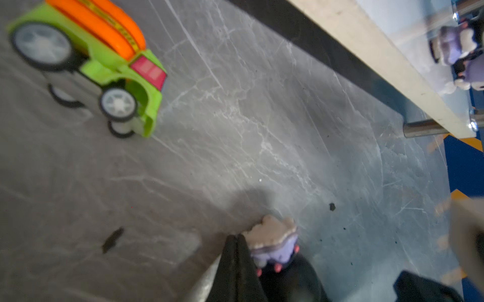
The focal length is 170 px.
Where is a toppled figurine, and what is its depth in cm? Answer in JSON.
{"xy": [271, 239], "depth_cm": 9.2}
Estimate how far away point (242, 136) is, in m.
0.115
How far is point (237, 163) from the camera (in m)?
0.111
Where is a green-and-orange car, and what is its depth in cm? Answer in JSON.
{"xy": [79, 40], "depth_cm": 5.5}
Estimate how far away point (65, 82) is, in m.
0.058
